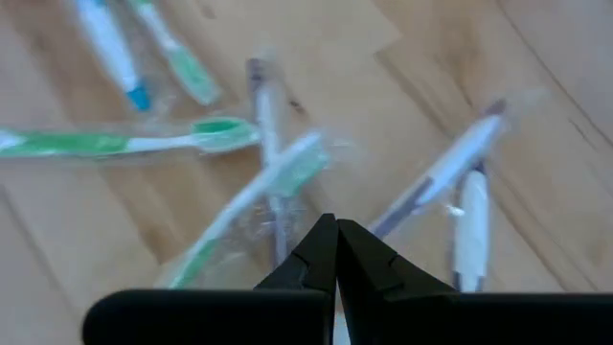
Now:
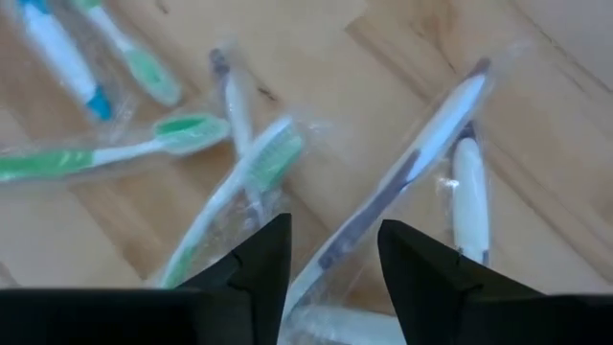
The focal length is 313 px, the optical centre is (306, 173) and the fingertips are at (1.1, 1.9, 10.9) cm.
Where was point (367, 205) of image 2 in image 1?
[380, 223]
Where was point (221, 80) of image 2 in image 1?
[257, 88]
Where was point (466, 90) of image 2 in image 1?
[482, 128]
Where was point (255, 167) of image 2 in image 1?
[281, 174]
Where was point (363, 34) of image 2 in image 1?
[391, 62]
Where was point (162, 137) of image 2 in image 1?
[197, 135]
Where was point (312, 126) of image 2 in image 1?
[336, 143]
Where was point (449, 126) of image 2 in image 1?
[463, 158]
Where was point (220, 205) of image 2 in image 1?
[244, 205]
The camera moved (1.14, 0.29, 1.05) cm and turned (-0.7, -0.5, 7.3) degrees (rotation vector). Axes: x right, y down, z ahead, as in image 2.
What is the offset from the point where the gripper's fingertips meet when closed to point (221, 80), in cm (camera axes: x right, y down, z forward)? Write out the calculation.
In image 1: (257, 88)
Lens distortion: small
With the camera's turn undone = (257, 88) rotated by (0.7, 0.5, -7.3) degrees = (249, 91)
Parallax in x = 249 − 221 = 28 px
Pixels from centre = 249 − 306 = -57 px
Depth = (focal length × move right − pixels from centre × move ahead) ÷ parallax = (313 × 1.14 − (-57) × 1.05) ÷ 28 = (356.82 − (-59.85)) ÷ 28 = 416.67 ÷ 28 = 14.9 cm
Right of the camera = (x − centre x) × depth ÷ focal length = (221 − 306) × 14.9 ÷ 313 = -4.0 cm
Down from the camera = (y − centre y) × depth ÷ focal length = (80 − 173) × 14.9 ÷ 313 = -4.4 cm
Offset = (right, down, depth) − fingertips = (-4.0, -4.4, 14.9) − (1.1, 1.9, 10.9) = (-5.1, -6.3, 4.0) cm
Would closing now pinch that exact spot? no
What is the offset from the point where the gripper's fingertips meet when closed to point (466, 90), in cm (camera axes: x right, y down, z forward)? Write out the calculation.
In image 1: (482, 128)
Lens distortion: small, but there's too little parallax to triangulate reliably
Depth ≈ 14.7 cm
Right of the camera = (x − centre x) × depth ÷ focal length = (466 − 306) × 14.7 ÷ 313 = 7.5 cm
Down from the camera = (y − centre y) × depth ÷ focal length = (90 − 173) × 14.7 ÷ 313 = -3.9 cm
Offset = (right, down, depth) − fingertips = (7.5, -3.9, 14.7) − (1.1, 1.9, 10.9) = (6.4, -5.8, 3.8) cm
Would closing now pinch that exact spot? no
